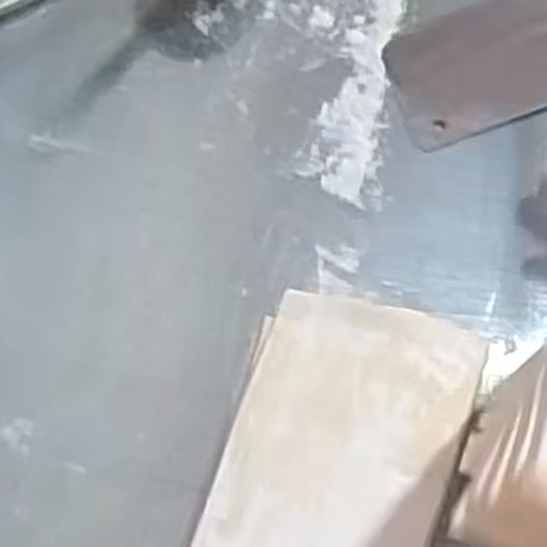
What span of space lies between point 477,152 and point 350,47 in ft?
0.372

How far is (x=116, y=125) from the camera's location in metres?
0.683

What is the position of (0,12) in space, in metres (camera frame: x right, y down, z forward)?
(-0.163, -0.157, 0.632)

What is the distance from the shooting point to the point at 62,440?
24.43 inches

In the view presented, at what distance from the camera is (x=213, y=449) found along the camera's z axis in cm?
61.0

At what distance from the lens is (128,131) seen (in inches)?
26.80

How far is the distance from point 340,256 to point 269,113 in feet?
0.361

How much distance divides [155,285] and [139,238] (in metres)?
0.033

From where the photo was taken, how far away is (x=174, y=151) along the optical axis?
2.203 ft

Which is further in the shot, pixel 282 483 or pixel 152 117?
pixel 152 117

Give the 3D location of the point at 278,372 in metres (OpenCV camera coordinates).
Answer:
(0.004, 0.054, 0.574)

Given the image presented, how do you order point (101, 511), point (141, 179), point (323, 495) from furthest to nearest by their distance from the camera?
point (141, 179), point (101, 511), point (323, 495)

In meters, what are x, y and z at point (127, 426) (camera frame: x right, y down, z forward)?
(-0.083, 0.087, 0.619)

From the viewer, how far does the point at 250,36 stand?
2.274ft

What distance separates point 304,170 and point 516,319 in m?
0.164

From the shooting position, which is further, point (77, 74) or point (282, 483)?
point (77, 74)

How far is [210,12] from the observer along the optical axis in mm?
703

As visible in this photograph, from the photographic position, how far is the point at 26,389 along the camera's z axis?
633 millimetres

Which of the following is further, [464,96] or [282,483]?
[464,96]

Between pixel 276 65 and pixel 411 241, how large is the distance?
15.3 cm

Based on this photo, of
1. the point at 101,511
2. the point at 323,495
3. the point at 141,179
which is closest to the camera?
the point at 323,495

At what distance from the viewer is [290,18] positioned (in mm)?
694

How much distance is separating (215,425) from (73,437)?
0.082 m
